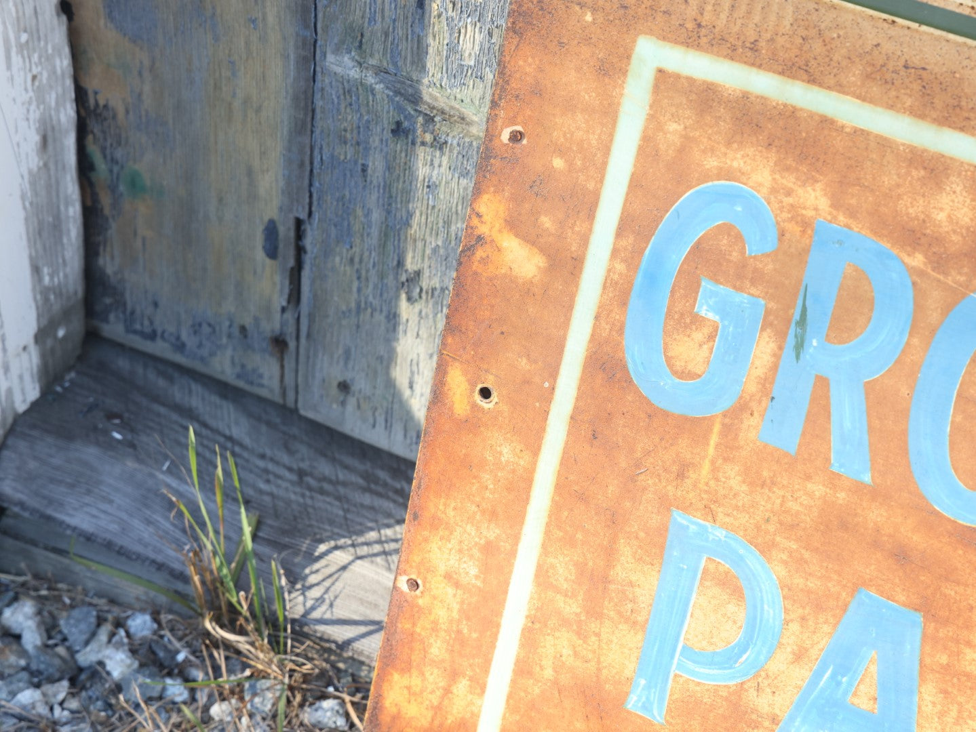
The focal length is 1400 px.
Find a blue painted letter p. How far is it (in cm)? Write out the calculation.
Position in the image: (678, 616)
Edge pixels: (660, 723), (735, 536)
Apparent span = √((735 - 660)² + (723 - 536)²) = 201 px
True span ≈ 12.9 cm
Depth = focal length · true span / apparent span = 1400 · 12.9 / 201 = 89.9 cm
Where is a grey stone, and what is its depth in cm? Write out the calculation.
Position in the image: (108, 652)
Edge pixels: (88, 643), (138, 665)
Apparent span = √((138 - 88)² + (665 - 643)²) = 55 px
True span ≈ 4.4 cm
Depth = focal length · true span / apparent span = 1400 · 4.4 / 55 = 112.0 cm
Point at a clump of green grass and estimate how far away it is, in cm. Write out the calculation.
Position in the image: (228, 565)
Edge pixels: (190, 427), (262, 653)
Apparent span = √((262 - 190)² + (653 - 427)²) = 237 px
True span ≈ 18.8 cm
Depth = focal length · true span / apparent span = 1400 · 18.8 / 237 = 111.1 cm
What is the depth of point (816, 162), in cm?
84.1
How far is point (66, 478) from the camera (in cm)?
117.6
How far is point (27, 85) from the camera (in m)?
1.077
